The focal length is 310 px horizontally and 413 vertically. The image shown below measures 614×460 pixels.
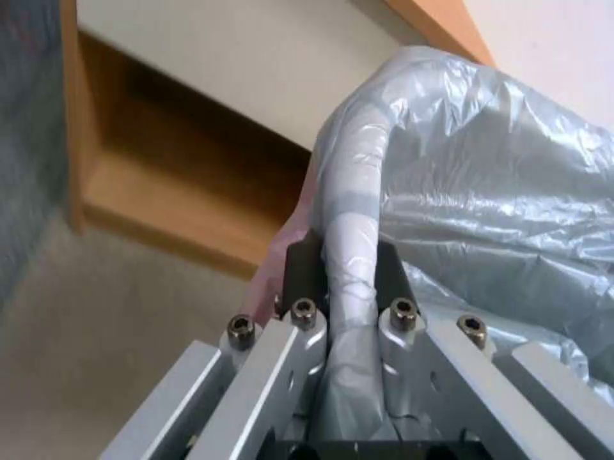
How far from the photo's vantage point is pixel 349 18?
0.271m

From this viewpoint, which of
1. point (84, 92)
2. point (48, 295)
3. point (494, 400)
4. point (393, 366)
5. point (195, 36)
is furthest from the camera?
point (48, 295)

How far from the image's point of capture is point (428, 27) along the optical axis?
261 millimetres

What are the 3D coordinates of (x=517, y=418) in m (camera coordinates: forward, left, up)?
(0.061, -0.042, -0.028)

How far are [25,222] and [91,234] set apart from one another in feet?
0.257

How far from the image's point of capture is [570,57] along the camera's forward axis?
64.4 centimetres

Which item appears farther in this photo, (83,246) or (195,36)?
(83,246)

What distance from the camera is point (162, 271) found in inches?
19.92

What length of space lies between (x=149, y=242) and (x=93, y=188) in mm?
97

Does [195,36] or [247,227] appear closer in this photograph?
[195,36]

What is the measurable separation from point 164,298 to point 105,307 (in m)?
0.079

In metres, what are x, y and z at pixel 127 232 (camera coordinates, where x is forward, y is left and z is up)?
(0.482, 0.275, -0.004)

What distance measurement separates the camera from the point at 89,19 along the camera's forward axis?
277mm

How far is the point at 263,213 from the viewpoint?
57.9 centimetres

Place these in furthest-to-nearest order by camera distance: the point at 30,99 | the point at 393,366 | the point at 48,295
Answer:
the point at 30,99 → the point at 48,295 → the point at 393,366

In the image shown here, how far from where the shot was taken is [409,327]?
93mm

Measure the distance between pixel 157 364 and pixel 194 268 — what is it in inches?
5.14

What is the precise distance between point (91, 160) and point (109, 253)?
11.2 cm

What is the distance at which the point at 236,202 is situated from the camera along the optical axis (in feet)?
1.826

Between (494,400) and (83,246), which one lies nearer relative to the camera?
(494,400)

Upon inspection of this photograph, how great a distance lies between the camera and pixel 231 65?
30.2cm

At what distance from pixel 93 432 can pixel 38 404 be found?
0.065 metres

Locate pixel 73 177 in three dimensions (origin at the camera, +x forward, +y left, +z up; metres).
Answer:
(0.402, 0.300, 0.050)
